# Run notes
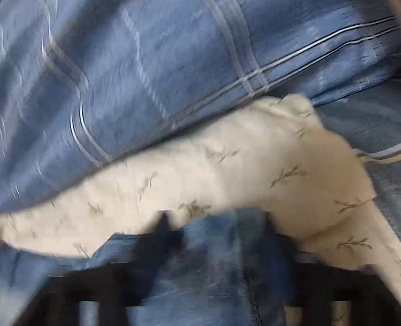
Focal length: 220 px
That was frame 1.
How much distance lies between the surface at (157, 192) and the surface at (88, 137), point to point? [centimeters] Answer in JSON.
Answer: {"answer_cm": 8.6}
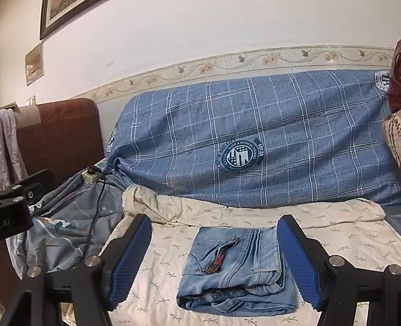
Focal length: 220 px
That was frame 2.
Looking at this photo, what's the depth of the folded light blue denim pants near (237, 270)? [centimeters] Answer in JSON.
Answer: {"answer_cm": 36.7}
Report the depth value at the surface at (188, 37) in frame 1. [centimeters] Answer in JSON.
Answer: {"answer_cm": 15.4}
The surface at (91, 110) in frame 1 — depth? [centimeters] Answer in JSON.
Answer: {"answer_cm": 18.4}
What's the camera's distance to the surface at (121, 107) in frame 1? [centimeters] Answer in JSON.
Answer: {"answer_cm": 17.6}
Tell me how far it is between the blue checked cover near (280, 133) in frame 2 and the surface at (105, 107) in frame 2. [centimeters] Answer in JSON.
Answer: {"answer_cm": 103.9}
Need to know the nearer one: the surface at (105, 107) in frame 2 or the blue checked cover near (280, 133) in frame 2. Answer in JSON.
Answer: {"answer": "blue checked cover near (280, 133) in frame 2"}
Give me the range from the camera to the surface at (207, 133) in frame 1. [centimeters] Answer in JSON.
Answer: {"answer_cm": 18.5}
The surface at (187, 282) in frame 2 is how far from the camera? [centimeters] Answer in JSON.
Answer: {"answer_cm": 37.5}
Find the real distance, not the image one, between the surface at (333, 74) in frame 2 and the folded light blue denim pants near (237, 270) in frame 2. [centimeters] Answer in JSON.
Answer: {"answer_cm": 73.2}
